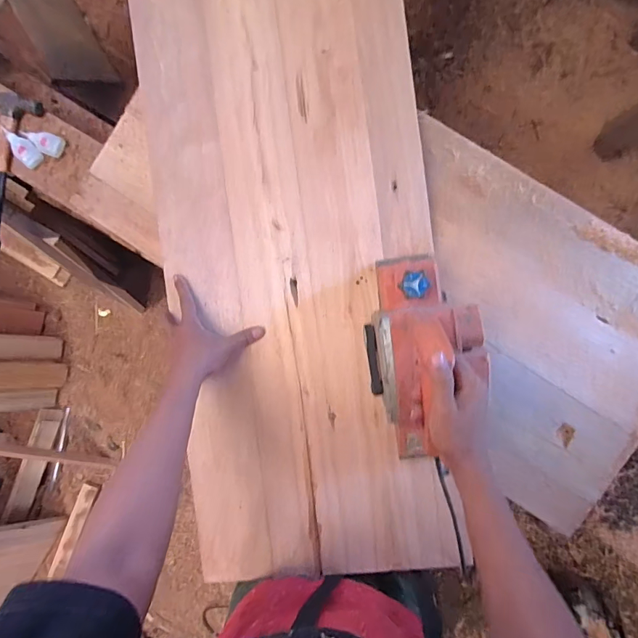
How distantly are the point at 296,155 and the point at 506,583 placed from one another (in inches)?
23.20

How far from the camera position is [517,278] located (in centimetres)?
64.0

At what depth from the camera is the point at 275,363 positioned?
621mm

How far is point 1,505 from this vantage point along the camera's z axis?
1.540 metres

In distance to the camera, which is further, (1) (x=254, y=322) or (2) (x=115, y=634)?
(1) (x=254, y=322)

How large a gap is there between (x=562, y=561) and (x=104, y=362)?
166.9 cm

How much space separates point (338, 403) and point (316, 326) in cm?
11.8

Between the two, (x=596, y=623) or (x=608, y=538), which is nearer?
(x=608, y=538)

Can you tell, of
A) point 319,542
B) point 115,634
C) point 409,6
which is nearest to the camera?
point 115,634

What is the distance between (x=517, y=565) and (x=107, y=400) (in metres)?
1.477

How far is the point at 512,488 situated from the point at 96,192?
0.789m

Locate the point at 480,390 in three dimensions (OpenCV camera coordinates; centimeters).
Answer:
(16.6, 7.6, 44.0)

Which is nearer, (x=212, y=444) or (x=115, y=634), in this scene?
(x=115, y=634)

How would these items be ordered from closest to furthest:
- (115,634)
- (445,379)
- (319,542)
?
1. (115,634)
2. (445,379)
3. (319,542)

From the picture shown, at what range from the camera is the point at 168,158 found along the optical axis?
0.652 meters

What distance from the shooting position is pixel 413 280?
21.16 inches

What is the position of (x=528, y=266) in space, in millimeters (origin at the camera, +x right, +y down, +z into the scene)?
(303, -73, 638)

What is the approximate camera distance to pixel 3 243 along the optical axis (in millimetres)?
1565

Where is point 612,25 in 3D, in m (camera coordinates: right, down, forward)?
(0.770, -0.763, 1.220)

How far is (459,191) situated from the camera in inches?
25.48

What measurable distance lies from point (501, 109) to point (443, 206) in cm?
83.7

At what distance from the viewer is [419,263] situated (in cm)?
57.4

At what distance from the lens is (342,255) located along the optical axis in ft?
2.066
